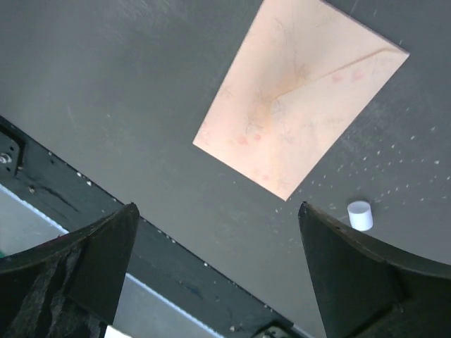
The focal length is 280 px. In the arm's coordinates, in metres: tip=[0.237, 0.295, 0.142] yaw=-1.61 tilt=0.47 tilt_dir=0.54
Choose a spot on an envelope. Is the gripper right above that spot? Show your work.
Envelope: at (309, 67)
Spot straight below the gripper: (256, 132)
Offset right in the picture ≈ 0.039 m
Offset up in the picture ≈ 0.061 m
Picture right, in the arm's axes = (cos(yaw), sin(yaw)) = (cos(-1.61), sin(-1.61)) = (-0.039, -0.999)
Picture up, in the arm's axes = (-sin(yaw), cos(yaw)) = (0.999, -0.039)
Move = offset right × picture right + offset up × picture up = 0.039 × (-0.039, -0.999) + 0.061 × (0.999, -0.039) = (0.059, -0.041) m
New position = tip + move = (0.237, 0.295) + (0.059, -0.041) = (0.296, 0.254) m
Distance to move = √(0.059² + (-0.041)²) = 0.072 m
Lined up (within 0.02 m)? 0.072 ≥ 0.02, so no
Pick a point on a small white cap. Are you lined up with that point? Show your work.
Small white cap: at (359, 209)
Spot straight below the gripper: (256, 132)
Offset right in the picture ≈ 0.102 m
Offset up in the picture ≈ -0.061 m
Picture right, in the arm's axes = (cos(yaw), sin(yaw)) = (cos(-1.61), sin(-1.61)) = (-0.039, -0.999)
Picture up, in the arm's axes = (-sin(yaw), cos(yaw)) = (0.999, -0.039)
Move = offset right × picture right + offset up × picture up = 0.102 × (-0.039, -0.999) + (-0.061) × (0.999, -0.039) = (-0.065, -0.100) m
New position = tip + move = (0.237, 0.295) + (-0.065, -0.100) = (0.172, 0.195) m
Distance to move = √((-0.065)² + (-0.100)²) = 0.119 m
Lined up (within 0.02 m)? 0.119 ≥ 0.02, so no
